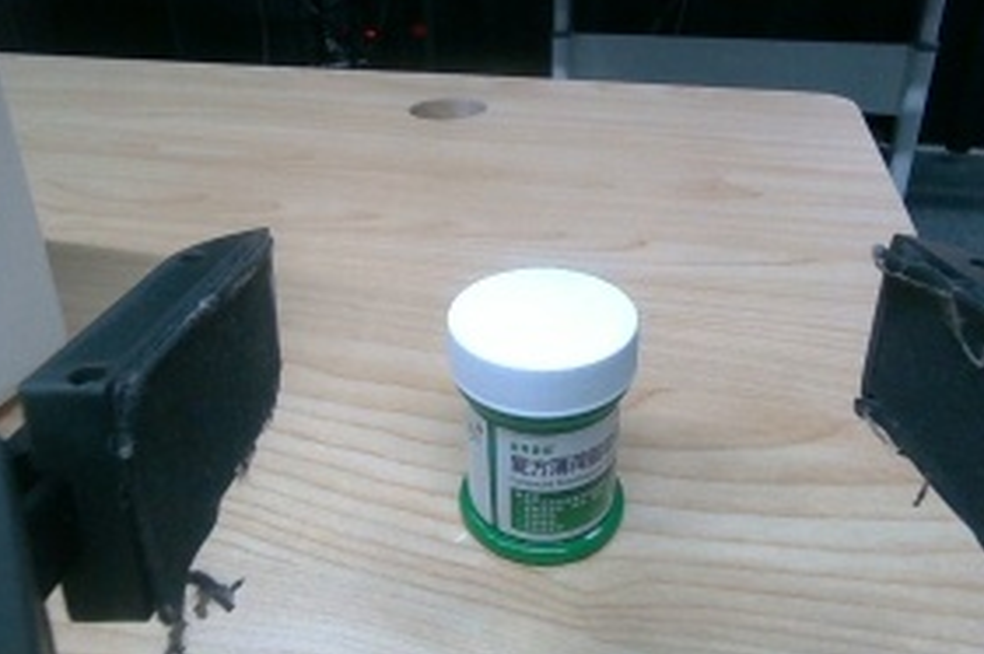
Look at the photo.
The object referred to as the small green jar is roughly 0.065 m long.
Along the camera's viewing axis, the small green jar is 0.160 m out.
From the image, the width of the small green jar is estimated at 0.031 m.
